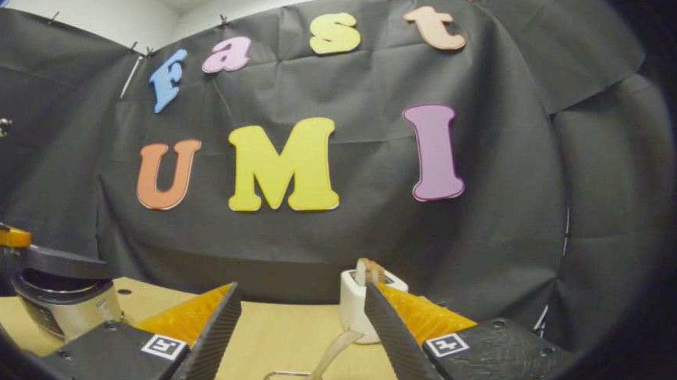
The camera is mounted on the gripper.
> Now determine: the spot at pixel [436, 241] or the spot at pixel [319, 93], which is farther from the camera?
the spot at pixel [319, 93]
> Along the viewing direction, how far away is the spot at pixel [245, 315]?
23.1 inches
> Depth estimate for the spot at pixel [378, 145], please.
28.1 inches
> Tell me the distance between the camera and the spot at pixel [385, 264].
27.1 inches
